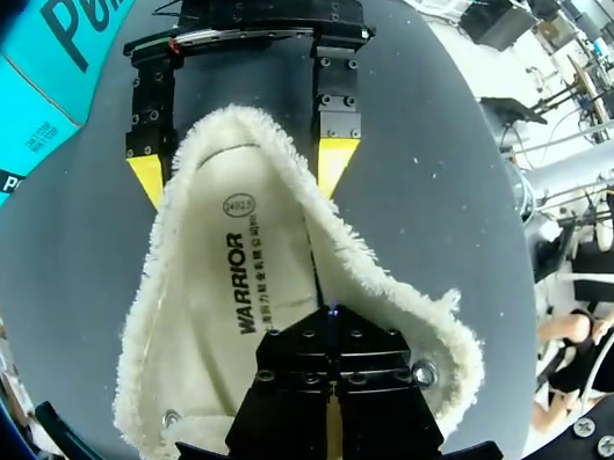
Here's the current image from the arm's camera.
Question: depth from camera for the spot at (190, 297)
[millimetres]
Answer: 111

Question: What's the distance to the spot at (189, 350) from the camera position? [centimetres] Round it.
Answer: 11

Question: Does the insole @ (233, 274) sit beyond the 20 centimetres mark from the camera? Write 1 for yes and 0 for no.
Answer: 0

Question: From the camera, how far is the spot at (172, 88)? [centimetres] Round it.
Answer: 10

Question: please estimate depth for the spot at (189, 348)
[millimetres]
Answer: 106

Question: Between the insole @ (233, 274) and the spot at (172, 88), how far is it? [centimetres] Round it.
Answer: 10

